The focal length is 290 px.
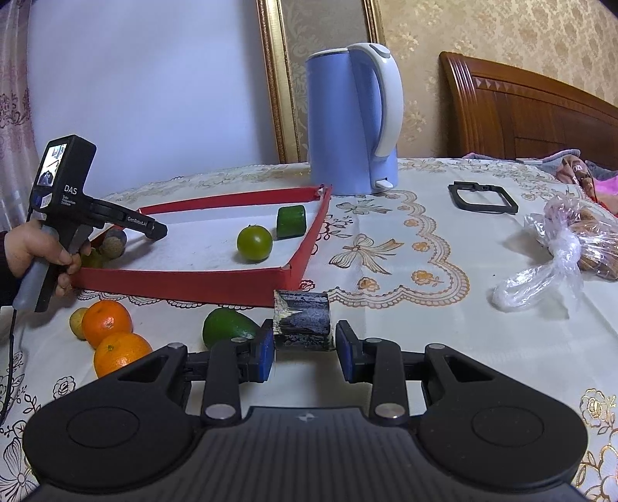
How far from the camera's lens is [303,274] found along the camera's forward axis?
0.833 feet

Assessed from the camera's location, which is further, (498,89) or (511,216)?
(498,89)

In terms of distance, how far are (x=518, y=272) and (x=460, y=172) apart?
0.364m

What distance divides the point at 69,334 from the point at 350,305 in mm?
268

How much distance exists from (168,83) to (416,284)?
1140mm

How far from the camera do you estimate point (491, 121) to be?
32.04 inches

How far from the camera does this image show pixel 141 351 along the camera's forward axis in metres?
0.152

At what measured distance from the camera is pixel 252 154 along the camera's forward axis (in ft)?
3.381

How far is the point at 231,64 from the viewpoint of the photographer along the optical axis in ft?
2.829

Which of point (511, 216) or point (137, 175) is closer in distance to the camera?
point (511, 216)

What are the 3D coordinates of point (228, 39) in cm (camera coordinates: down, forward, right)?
(-80.2, 81.4, -28.6)

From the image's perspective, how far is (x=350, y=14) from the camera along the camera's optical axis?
2.337 feet

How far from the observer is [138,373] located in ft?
0.230

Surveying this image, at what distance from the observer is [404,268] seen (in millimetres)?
243

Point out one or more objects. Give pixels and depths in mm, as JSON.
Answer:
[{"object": "worktop", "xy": [425, 309], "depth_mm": 193}, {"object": "avocado", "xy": [228, 328], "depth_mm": 153}, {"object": "green tomato", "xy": [255, 243], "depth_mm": 267}]

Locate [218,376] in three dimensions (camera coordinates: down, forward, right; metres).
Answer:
(0.032, 0.071, -0.024)

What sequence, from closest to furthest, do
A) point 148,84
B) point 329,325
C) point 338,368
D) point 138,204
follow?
point 329,325 → point 338,368 → point 138,204 → point 148,84

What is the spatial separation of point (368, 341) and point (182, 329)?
163 mm
